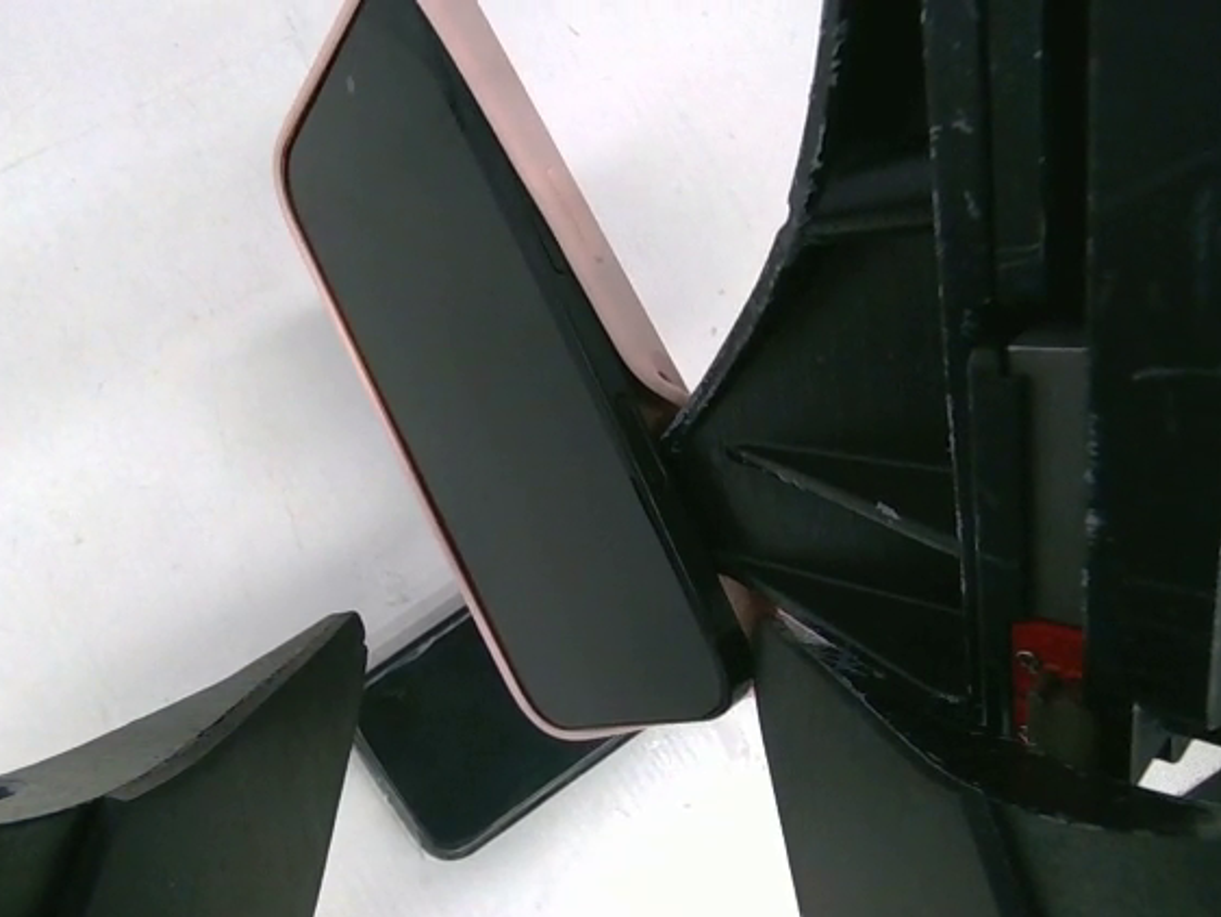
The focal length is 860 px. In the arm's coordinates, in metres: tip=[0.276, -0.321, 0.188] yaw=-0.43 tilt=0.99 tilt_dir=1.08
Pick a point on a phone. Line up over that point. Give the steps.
Phone: pixel (461, 761)
Where the gripper would land: (542, 631)
Offset right in the image ~ -0.022 m
Offset up in the image ~ -0.048 m
Image right, in the arm's axes = (cos(yaw), sin(yaw)) = (cos(-0.43), sin(-0.43)) = (0.909, -0.417)
Image up, in the arm's axes = (-sin(yaw), cos(yaw)) = (0.417, 0.909)
Move = offset right * image right + offset up * image up = -0.022 * (0.909, -0.417) + (-0.048) * (0.417, 0.909) = (-0.040, -0.034) m
New position = tip + move = (0.276, -0.321) + (-0.040, -0.034) = (0.236, -0.355) m
Length of the move = sqrt((-0.040)**2 + (-0.034)**2) = 0.052 m
Lined up before the move (within 0.02 m)? 0.052 >= 0.02, so no
